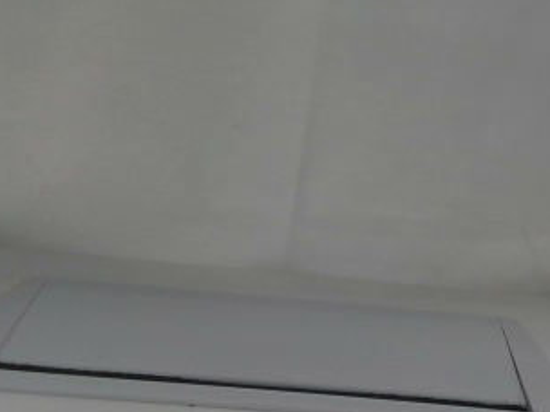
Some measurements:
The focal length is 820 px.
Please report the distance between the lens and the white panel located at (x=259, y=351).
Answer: 496mm
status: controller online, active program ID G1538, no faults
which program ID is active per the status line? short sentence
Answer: The active program ID is G1538.
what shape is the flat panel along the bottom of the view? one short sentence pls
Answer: It's a long, roughly rectangular shape.
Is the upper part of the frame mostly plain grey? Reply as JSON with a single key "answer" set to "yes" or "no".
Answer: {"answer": "yes"}
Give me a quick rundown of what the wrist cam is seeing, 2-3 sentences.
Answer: The view is mostly a plain, pale grey surface with a faint line running down it. Along the bottom is a smooth, light-coloured panel with a dark line along its near edge. The image is dim and a bit soft, and no loose objects stand out.
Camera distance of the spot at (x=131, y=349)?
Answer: 490mm
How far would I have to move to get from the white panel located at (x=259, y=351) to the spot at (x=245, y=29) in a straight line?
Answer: 199mm
